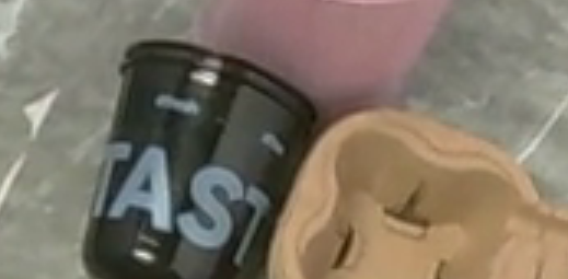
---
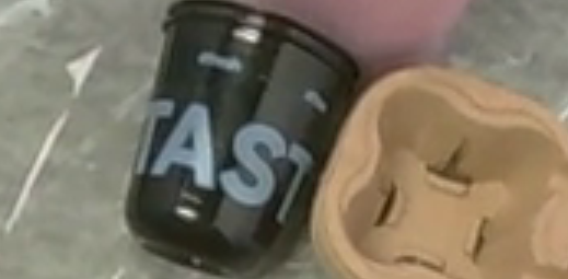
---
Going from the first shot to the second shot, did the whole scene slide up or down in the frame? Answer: Up.
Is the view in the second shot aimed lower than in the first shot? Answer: Yes.
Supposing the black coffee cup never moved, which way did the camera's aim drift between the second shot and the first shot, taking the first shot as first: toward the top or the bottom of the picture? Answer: The bottom.
